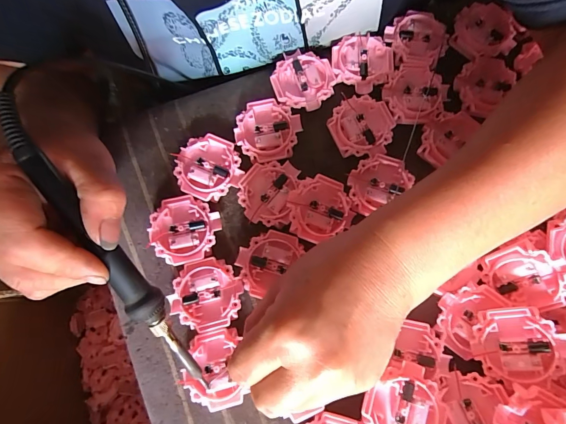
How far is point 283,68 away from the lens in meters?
0.291

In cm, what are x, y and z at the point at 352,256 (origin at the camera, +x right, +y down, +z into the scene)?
(4.0, 2.5, 19.3)

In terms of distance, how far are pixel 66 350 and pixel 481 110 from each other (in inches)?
35.05

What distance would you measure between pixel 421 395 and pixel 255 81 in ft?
0.920

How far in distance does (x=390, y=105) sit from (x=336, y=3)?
0.090m

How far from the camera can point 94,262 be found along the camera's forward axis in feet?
0.600

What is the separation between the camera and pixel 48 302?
731 mm

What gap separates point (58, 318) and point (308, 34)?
0.800 meters

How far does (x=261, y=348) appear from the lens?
0.175 meters

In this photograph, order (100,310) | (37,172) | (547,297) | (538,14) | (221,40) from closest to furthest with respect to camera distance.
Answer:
(37,172) → (538,14) → (547,297) → (221,40) → (100,310)

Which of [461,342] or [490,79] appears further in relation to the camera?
[490,79]

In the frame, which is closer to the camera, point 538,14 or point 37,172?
point 37,172

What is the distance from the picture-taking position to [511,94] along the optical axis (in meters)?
0.223

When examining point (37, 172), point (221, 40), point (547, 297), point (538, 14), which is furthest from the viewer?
point (221, 40)

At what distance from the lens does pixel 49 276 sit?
0.181 m

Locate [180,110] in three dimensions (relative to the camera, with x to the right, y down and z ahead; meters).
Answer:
(-0.091, -0.090, 0.299)

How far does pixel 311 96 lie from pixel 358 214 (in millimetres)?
109

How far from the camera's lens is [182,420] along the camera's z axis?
0.249 metres

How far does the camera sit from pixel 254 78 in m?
0.308

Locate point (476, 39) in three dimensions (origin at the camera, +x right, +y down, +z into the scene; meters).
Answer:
(0.169, -0.151, 0.295)

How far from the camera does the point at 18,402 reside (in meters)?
0.595

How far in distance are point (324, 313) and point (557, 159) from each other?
0.485 feet

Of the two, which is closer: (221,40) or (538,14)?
(538,14)
